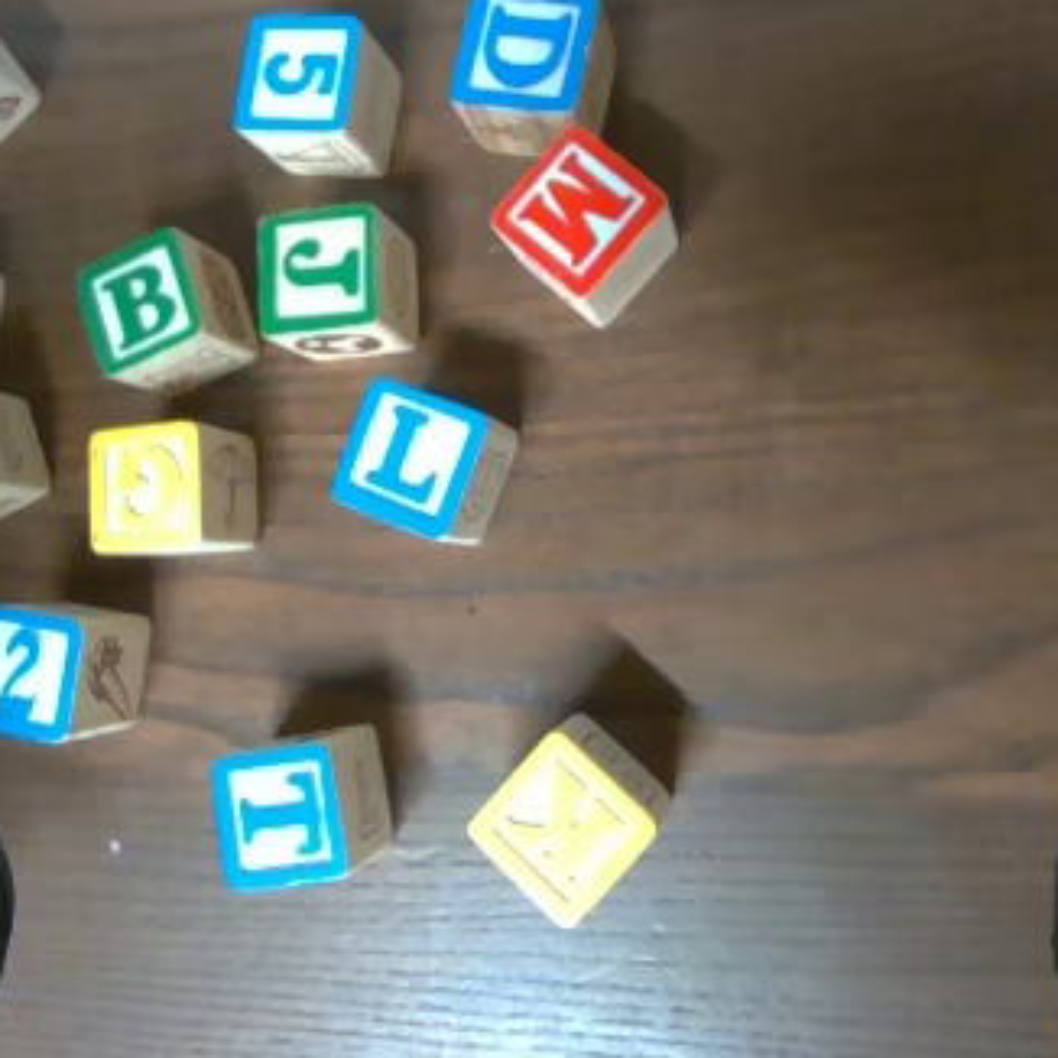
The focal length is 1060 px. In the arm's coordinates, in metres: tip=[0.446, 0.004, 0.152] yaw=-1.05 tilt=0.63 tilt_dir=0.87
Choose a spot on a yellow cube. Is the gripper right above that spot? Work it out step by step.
Yellow cube: pixel (566, 825)
Where the gripper would land: (664, 723)
Offset right in the picture: about -0.018 m
Offset up in the picture: about -0.020 m
Picture right, in the arm's axes = (cos(yaw), sin(yaw)) = (cos(-1.05), sin(-1.05)) = (0.498, -0.867)
Picture up, in the arm's axes = (-sin(yaw), cos(yaw)) = (0.867, 0.498)
Move = offset right * picture right + offset up * picture up = -0.018 * (0.498, -0.867) + (-0.020) * (0.867, 0.498) = (-0.026, 0.006) m
New position = tip + move = (0.446, 0.004) + (-0.026, 0.006) = (0.420, 0.010) m
Distance to move = sqrt((-0.026)^2 + 0.006^2) = 0.027 m
Lined up (within 0.02 m)? 0.027 >= 0.02, so no
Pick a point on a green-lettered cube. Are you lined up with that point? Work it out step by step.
Green-lettered cube: pixel (335, 248)
Where the gripper would land: (664, 723)
Offset right in the picture: about -0.072 m
Offset up in the picture: about 0.109 m
Picture right, in the arm's axes = (cos(yaw), sin(yaw)) = (cos(-1.05), sin(-1.05)) = (0.498, -0.867)
Picture up, in the arm's axes = (-sin(yaw), cos(yaw)) = (0.867, 0.498)
Move = offset right * picture right + offset up * picture up = -0.072 * (0.498, -0.867) + 0.109 * (0.867, 0.498) = (0.059, 0.117) m
New position = tip + move = (0.446, 0.004) + (0.059, 0.117) = (0.505, 0.121) m
Distance to move = sqrt(0.059^2 + 0.117^2) = 0.131 m
Lined up (within 0.02 m)? 0.131 >= 0.02, so no
